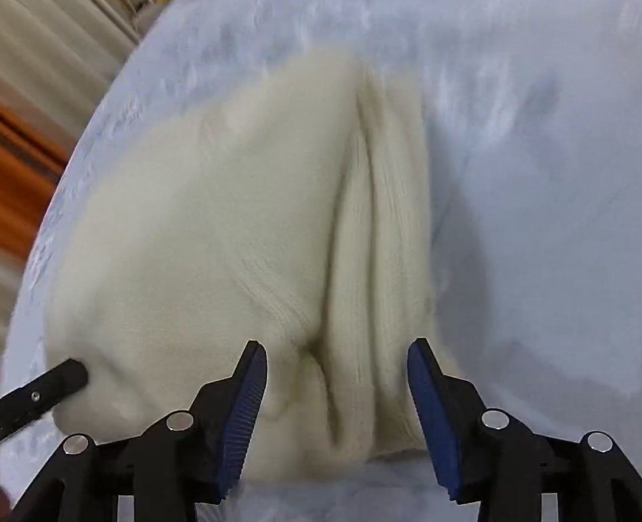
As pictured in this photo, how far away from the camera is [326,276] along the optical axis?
14.5 centimetres

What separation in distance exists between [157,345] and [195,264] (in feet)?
0.134

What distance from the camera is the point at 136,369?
153 millimetres

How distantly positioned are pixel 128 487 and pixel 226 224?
0.389 ft

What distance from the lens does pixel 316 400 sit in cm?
13.0

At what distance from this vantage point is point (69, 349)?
17.7cm

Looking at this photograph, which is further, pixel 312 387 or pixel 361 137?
pixel 361 137

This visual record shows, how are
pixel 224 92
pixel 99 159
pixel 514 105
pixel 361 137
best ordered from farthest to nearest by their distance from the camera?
pixel 99 159, pixel 224 92, pixel 514 105, pixel 361 137

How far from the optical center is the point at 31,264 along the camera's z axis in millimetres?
502

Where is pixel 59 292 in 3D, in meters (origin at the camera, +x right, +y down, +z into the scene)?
(-0.169, 0.020, 0.193)

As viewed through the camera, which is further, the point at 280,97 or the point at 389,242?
the point at 280,97

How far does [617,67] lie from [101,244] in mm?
356

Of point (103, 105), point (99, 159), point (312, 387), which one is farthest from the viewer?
point (103, 105)

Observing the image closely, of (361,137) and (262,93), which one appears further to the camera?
(262,93)

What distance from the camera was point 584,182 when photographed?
15.4 cm

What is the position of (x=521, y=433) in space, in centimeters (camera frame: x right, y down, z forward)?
(4.5, 3.9, 6.8)

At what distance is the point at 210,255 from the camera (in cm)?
15.8

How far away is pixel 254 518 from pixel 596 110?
1.018ft

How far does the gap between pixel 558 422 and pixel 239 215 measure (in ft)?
0.548

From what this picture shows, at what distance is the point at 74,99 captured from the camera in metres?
1.183

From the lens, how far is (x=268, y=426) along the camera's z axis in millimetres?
127

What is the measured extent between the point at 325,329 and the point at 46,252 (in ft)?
1.815

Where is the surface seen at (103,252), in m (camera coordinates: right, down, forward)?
(-0.126, -0.005, 0.187)
